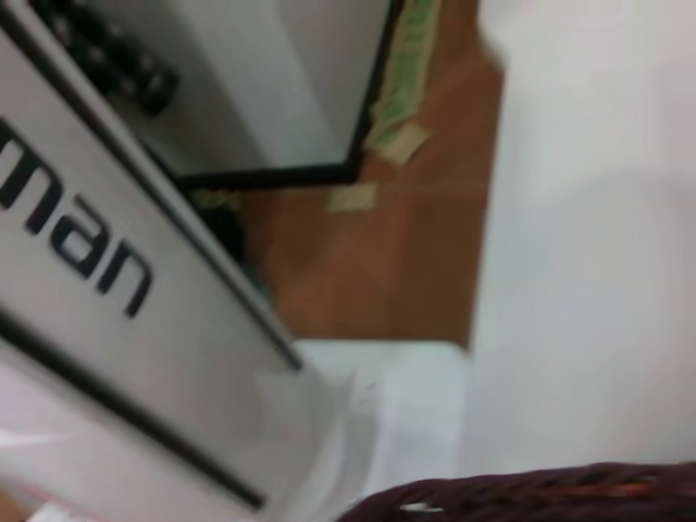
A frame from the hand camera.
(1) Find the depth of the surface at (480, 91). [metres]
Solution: 1.57
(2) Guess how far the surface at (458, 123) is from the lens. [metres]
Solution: 1.54
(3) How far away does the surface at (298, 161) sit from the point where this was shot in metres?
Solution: 1.60
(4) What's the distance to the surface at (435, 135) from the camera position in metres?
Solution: 1.54
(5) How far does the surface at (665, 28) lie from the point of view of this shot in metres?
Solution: 0.38
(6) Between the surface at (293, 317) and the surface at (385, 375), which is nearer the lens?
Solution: surface at (385, 375)
